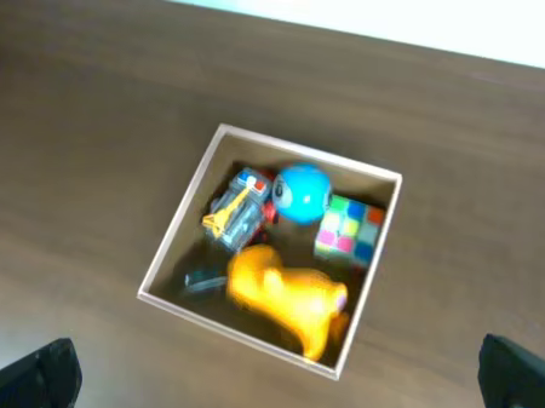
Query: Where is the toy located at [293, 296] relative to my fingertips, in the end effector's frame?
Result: Right 0.8 inches, down 5.3 inches and forward 8.4 inches
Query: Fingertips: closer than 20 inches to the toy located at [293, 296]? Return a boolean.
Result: True
